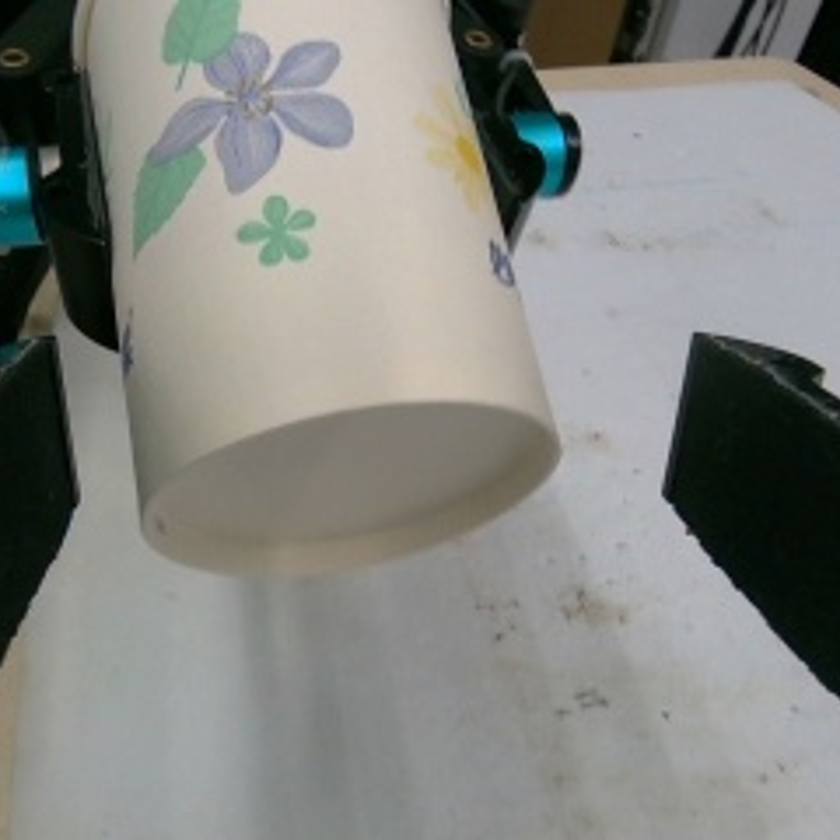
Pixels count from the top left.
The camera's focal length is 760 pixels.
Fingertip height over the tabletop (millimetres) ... 127
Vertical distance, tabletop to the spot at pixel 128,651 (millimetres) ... 0
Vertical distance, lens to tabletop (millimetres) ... 211
